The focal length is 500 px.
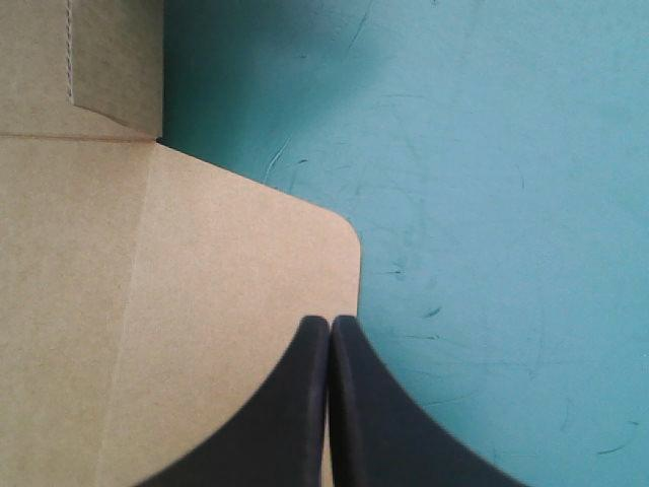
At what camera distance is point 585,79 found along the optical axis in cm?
24.1

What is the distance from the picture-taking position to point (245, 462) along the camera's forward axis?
63 millimetres

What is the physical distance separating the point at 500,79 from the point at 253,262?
147 millimetres

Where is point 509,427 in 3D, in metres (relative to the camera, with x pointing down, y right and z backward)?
(0.084, 0.075, -0.204)

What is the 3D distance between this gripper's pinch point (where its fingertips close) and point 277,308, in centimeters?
10.0

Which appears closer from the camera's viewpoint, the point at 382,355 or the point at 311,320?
the point at 311,320

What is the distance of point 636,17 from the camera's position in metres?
0.248

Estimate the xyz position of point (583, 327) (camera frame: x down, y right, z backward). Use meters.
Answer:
(0.045, 0.109, -0.212)

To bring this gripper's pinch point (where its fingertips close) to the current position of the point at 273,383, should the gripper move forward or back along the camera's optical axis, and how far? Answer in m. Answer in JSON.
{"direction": "back", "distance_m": 0.035}

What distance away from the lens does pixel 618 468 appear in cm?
19.8

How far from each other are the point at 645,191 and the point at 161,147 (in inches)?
8.78

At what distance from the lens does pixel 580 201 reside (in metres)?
0.226

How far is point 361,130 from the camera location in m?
0.241

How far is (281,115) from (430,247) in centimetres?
9.6

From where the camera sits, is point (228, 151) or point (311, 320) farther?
point (228, 151)

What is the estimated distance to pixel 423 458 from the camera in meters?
0.066

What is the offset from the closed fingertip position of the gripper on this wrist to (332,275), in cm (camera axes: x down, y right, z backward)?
(-0.7, 0.3, -10.1)

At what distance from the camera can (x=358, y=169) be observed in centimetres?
23.6

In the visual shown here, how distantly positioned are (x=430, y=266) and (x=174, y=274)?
0.114 meters

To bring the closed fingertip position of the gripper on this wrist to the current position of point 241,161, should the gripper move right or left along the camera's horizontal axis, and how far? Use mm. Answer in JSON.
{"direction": "left", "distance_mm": 41}

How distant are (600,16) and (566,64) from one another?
0.032m

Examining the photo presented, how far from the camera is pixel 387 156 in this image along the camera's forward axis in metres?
0.237

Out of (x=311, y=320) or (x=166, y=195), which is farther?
(x=166, y=195)

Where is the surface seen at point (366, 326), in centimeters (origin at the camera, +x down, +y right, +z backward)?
(4.6, 1.9, -21.8)

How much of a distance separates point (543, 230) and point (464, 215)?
1.34 inches
